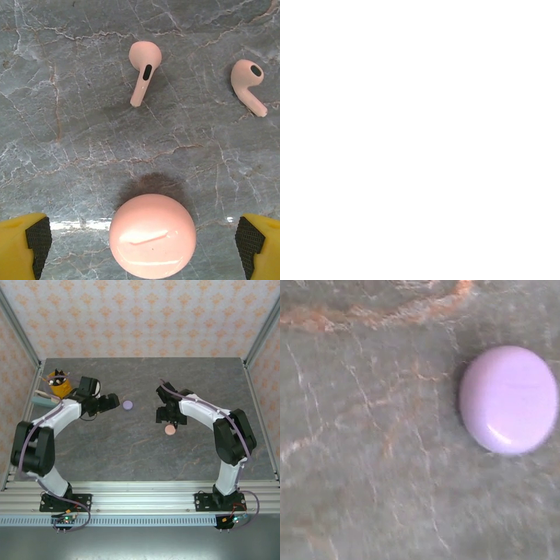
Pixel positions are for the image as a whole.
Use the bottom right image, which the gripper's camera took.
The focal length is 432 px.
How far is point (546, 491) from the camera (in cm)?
22.2
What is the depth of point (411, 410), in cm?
18.9
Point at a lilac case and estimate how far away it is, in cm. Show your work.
Pixel: (510, 399)
Edges: (509, 345), (509, 454)
Apparent size = 454 - 345 = 109 px
Actual size ≈ 4.8 cm
Distance from the camera = focal length * actual size / apparent size = 432 * 4.8 / 109 = 19.0 cm
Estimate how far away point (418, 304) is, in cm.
19.0
